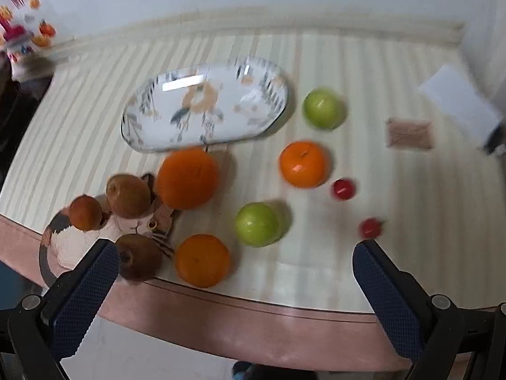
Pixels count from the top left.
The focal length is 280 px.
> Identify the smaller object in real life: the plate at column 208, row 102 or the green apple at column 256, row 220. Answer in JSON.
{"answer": "green apple"}
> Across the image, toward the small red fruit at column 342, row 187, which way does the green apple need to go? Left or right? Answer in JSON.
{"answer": "right"}
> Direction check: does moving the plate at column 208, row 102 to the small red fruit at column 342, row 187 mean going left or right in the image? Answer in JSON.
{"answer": "right"}
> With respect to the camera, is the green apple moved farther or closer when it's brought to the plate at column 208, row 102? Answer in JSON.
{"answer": "farther"}
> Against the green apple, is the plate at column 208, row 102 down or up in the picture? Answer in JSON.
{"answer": "up"}
